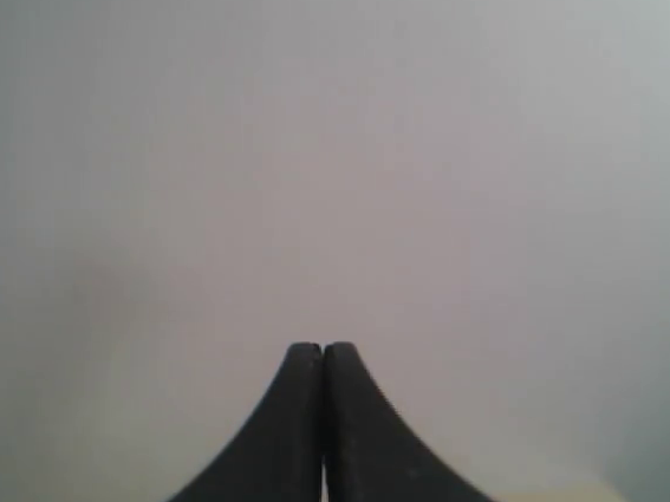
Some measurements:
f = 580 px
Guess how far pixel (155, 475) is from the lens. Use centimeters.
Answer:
57.2 cm
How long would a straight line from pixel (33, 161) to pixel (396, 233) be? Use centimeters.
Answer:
30.7 cm
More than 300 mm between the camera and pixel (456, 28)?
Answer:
yes
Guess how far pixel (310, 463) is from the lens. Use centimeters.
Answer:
7.9 cm
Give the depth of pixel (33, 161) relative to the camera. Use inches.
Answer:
17.7 in
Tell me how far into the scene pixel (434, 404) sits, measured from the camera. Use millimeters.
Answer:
611 mm
